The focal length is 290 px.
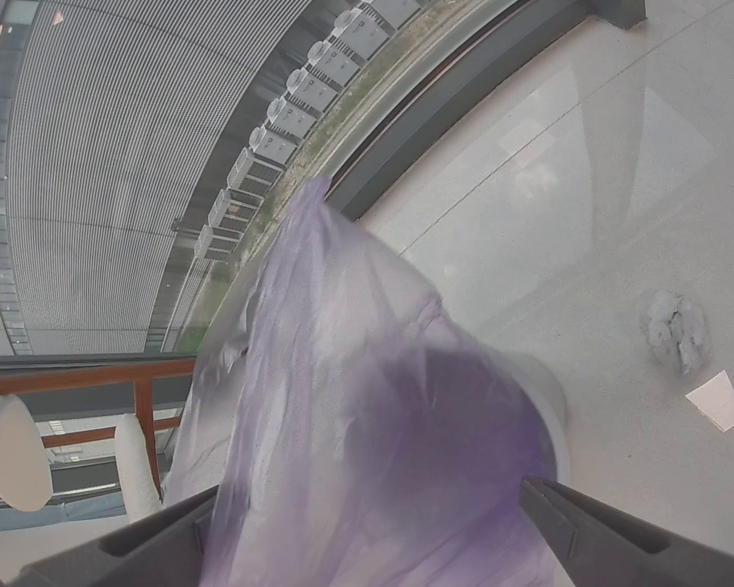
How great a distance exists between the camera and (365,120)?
547 mm

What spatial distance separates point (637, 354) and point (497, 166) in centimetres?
35.2

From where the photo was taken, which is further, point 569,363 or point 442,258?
point 442,258

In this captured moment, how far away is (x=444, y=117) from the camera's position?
1.607 ft

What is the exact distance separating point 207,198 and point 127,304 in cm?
38.5

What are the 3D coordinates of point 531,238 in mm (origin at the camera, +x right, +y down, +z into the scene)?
(242, -87, 402)

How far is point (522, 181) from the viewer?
41.9 cm

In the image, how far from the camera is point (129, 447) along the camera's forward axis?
315mm

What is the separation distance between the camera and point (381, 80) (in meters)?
0.489

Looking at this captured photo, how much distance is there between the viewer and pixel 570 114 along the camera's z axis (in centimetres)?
37.2

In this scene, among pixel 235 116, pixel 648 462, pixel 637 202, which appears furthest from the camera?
pixel 235 116

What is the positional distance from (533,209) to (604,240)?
0.115 metres

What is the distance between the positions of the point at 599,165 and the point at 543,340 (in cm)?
27.3

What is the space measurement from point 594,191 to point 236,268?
0.776 m

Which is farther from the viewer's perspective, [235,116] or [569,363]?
[235,116]

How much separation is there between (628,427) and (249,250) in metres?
0.825

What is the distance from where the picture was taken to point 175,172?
0.481 metres

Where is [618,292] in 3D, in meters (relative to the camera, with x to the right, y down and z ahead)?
(0.330, -0.013, 0.312)

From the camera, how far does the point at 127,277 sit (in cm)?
59.8

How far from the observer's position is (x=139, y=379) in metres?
0.393

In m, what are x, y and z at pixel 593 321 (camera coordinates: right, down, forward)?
(0.304, 0.028, 0.329)

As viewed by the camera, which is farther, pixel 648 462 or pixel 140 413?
pixel 140 413

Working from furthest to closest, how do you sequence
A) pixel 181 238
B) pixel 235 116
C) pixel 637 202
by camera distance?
1. pixel 181 238
2. pixel 235 116
3. pixel 637 202
